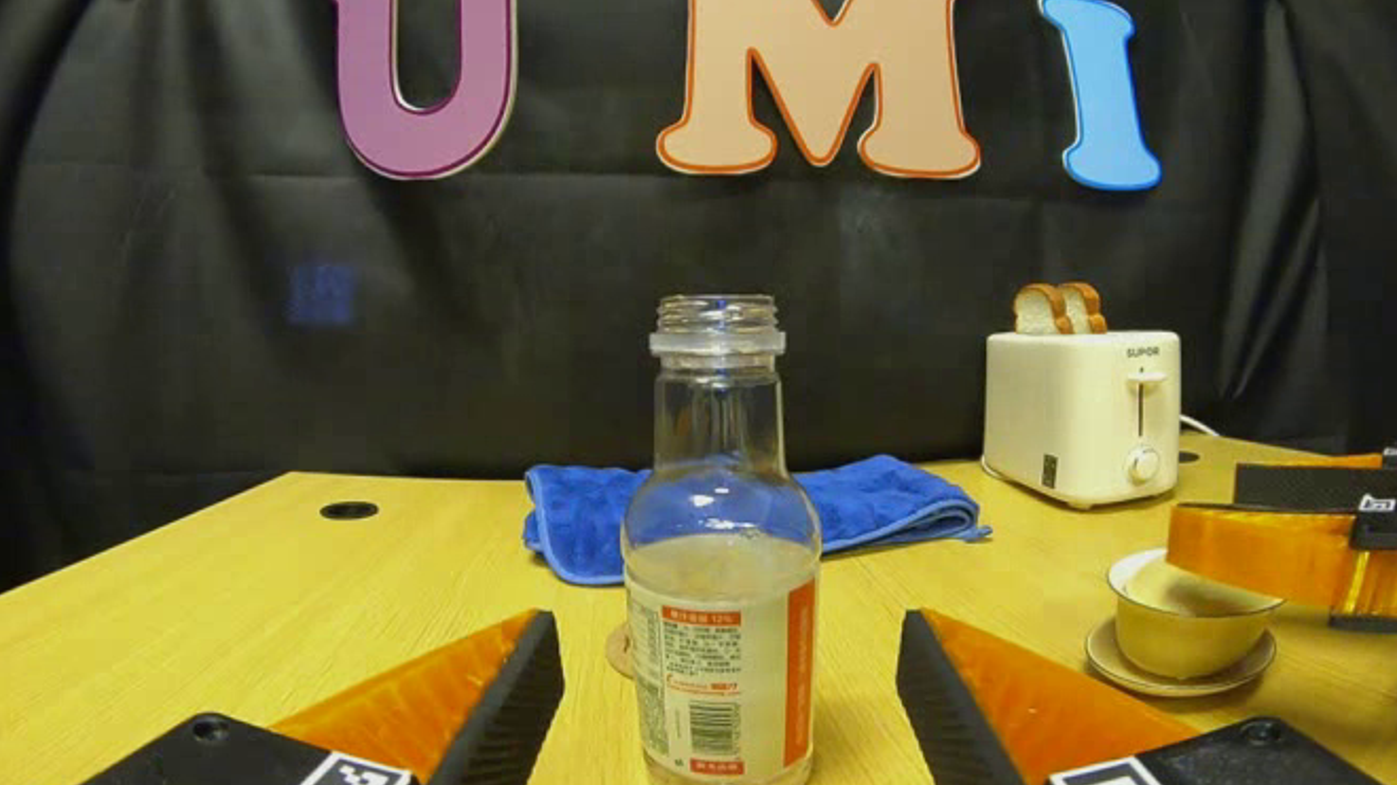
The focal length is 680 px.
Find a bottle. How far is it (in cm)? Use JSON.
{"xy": [724, 536], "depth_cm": 17.6}
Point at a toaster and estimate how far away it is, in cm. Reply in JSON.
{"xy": [1082, 388], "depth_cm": 48.9}
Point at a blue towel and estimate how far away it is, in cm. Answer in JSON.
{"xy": [883, 504], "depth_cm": 47.9}
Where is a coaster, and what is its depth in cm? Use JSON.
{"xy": [1110, 663], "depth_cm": 22.8}
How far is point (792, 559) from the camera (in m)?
0.18
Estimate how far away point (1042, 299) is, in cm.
57.9
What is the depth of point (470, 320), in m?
0.59
